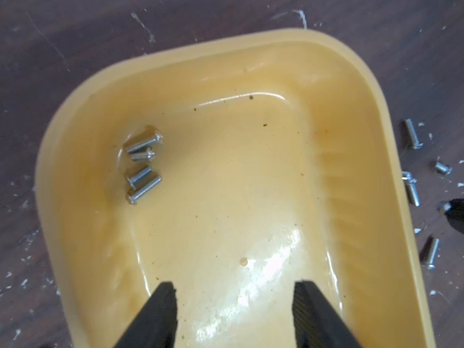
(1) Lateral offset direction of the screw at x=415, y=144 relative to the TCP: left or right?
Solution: Right
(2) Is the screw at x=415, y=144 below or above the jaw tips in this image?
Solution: Above
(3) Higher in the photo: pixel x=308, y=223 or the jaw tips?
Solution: Pixel x=308, y=223
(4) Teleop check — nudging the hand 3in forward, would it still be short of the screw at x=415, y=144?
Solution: Yes
